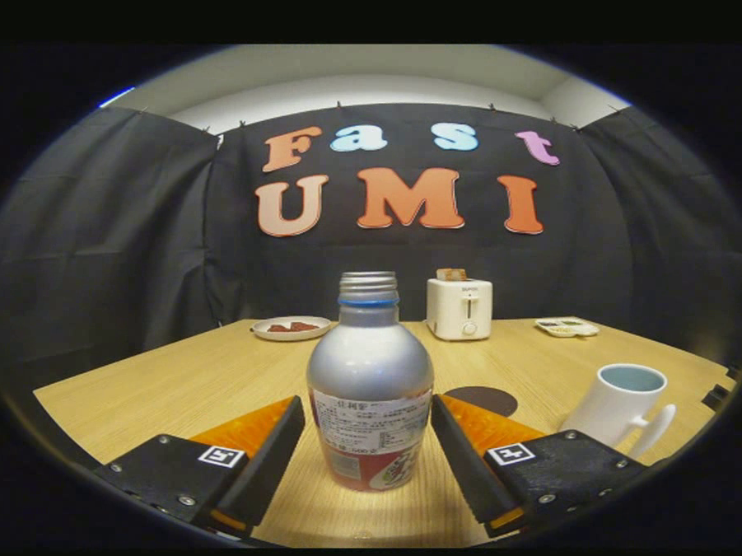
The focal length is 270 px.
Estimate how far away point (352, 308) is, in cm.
13.5
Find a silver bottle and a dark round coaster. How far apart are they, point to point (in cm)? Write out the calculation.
Silver bottle: at (370, 371), depth ~ 12.3 cm
Dark round coaster: at (484, 399), depth ~ 28.9 cm
Difference across the image ~ 17.8 cm
Depth difference = 28.9 - 12.3 = 16.6 cm
Distance = sqrt(difference across the image**2 + depth difference**2) = sqrt(17.8**2 + 16.6**2) = 24.3 cm
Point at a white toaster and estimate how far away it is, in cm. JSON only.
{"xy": [459, 308], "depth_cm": 53.7}
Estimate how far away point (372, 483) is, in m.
0.142
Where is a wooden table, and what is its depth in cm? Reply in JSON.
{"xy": [155, 387], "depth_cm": 32.1}
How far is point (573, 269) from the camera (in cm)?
73.6
